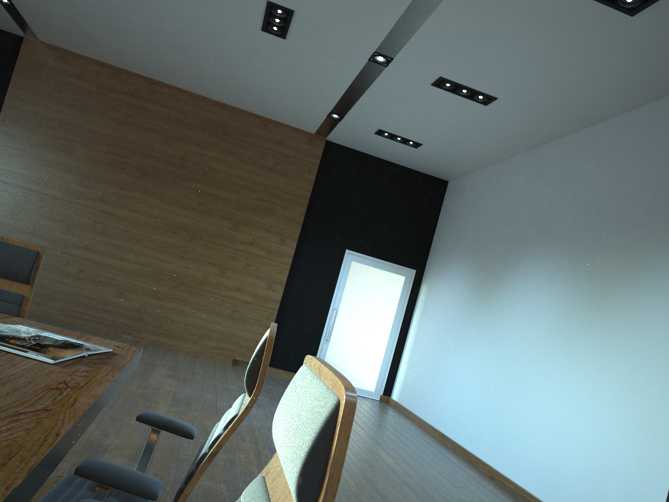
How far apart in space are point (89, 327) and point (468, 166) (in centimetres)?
587

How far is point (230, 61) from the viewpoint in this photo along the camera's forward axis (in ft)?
22.5

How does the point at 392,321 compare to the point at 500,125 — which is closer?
the point at 500,125

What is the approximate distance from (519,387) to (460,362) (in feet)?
4.69

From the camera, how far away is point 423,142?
788 cm

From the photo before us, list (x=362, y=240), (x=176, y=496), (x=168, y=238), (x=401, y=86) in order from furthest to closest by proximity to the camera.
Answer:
(x=362, y=240), (x=168, y=238), (x=401, y=86), (x=176, y=496)

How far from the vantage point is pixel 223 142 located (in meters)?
8.58

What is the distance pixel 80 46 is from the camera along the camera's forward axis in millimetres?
7846

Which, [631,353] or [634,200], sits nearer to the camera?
[631,353]

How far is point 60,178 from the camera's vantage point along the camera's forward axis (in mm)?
8114

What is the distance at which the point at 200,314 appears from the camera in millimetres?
8523

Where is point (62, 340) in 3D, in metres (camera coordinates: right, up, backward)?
(-1.02, -0.24, -2.17)

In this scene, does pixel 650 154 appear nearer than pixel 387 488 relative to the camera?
No

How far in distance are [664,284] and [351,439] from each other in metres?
3.16

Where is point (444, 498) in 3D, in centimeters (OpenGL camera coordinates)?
(88, -176, -462)

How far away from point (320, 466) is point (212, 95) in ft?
27.2

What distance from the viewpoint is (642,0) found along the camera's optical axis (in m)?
3.83

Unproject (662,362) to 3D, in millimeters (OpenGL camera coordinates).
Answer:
(2367, -610, -4173)

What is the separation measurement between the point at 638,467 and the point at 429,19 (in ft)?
12.4

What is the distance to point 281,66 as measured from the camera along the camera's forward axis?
260 inches

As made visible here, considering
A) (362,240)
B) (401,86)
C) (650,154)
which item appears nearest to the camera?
(650,154)

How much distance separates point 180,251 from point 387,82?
399cm

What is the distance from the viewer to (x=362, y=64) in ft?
19.5
